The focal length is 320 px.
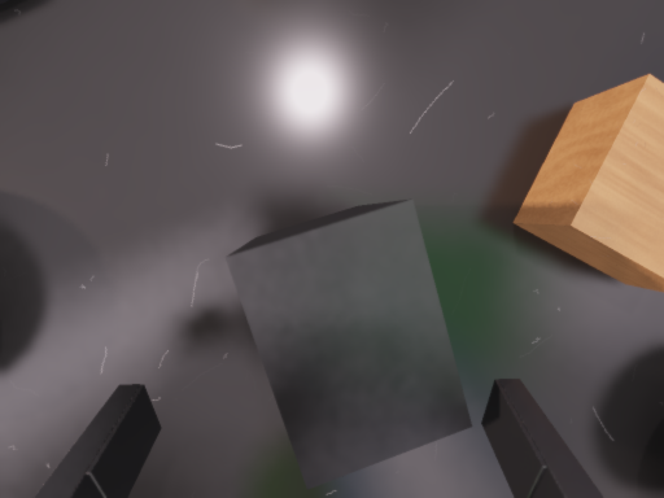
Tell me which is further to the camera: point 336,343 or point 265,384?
point 265,384

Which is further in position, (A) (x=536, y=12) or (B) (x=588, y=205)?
(A) (x=536, y=12)

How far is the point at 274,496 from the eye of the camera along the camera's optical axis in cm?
15.6

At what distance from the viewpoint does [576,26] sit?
0.15 meters

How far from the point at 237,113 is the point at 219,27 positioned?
3.4 centimetres

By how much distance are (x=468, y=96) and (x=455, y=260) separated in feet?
0.24

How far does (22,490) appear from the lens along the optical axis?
141mm

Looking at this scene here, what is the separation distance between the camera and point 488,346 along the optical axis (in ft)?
0.53

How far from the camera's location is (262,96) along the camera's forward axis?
13.6 cm

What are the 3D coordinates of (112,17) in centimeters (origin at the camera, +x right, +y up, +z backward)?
(-8.6, 9.0, -12.6)

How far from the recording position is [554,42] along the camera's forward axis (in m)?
0.15

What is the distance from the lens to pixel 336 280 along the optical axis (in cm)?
8.0

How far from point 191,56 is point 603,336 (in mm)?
237

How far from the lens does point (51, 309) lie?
13.5cm

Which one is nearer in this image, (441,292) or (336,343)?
(336,343)

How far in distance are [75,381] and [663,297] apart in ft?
0.95

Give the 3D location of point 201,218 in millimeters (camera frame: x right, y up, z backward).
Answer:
(-56, 13, -138)
